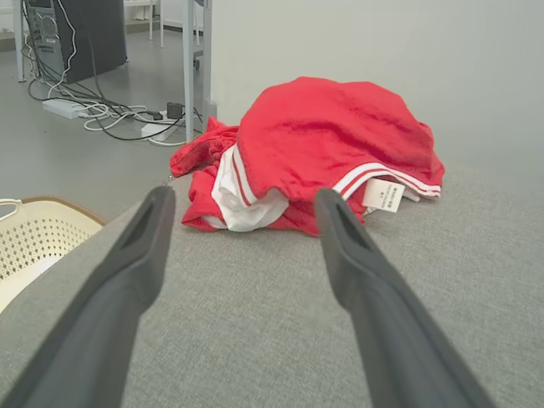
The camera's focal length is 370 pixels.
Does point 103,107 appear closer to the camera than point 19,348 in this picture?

No.

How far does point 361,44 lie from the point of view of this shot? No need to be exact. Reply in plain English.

From the lens, point 361,44 is about 76 cm away.

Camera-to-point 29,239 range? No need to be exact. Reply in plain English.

The camera sees point 29,239 at a depth of 72 cm.

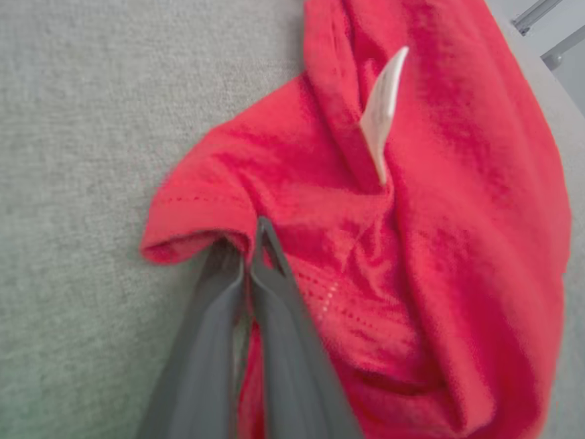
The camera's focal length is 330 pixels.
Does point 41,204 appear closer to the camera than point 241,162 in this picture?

Yes.

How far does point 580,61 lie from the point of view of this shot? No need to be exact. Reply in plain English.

From the lens, point 580,61 is about 96 cm away.

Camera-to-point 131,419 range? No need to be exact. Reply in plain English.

The camera sees point 131,419 at a depth of 8 cm.

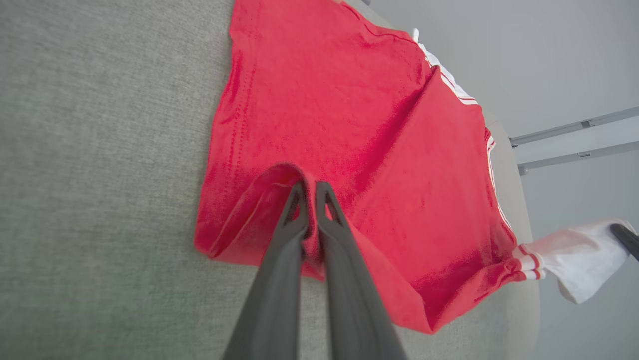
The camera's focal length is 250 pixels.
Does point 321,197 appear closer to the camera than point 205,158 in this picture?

Yes.

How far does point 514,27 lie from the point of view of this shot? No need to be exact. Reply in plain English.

From the lens, point 514,27 is about 58 cm away.

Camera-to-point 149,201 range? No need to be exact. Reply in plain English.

The camera sees point 149,201 at a depth of 11 cm.

